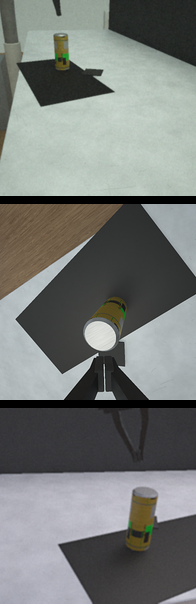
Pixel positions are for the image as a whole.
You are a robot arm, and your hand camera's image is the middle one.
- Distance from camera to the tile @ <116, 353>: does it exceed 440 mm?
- No.
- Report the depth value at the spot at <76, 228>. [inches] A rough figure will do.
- 47 in.
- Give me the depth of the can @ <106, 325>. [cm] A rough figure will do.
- 17 cm.
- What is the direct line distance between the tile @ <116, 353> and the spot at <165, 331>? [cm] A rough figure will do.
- 13 cm.
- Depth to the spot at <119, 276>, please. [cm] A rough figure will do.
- 28 cm.
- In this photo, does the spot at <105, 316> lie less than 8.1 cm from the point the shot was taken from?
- No.
